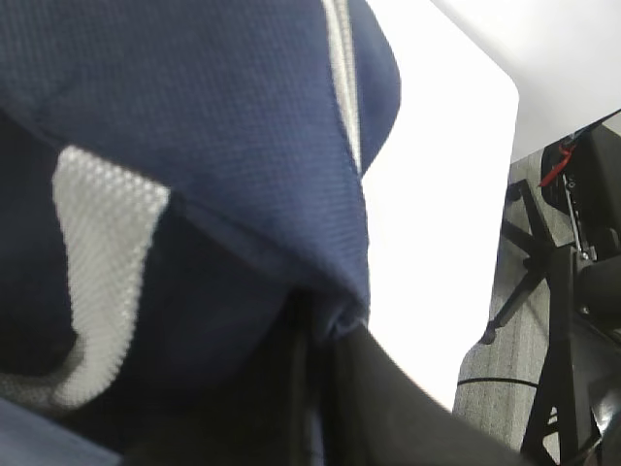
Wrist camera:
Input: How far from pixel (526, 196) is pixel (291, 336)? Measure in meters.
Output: They're about 1.85 meters apart.
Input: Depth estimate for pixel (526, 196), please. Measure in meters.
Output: Maybe 1.76 meters.
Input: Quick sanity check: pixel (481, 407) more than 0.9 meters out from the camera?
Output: Yes
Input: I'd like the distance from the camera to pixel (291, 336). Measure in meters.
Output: It's 0.09 meters away.
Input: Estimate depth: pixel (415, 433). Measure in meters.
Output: Roughly 0.06 meters.
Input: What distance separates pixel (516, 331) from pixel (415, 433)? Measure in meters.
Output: Roughly 1.69 meters.
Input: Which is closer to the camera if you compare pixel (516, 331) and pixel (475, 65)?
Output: It looks like pixel (475, 65) is nearer.
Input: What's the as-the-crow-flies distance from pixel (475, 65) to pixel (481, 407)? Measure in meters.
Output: approx 1.07 meters
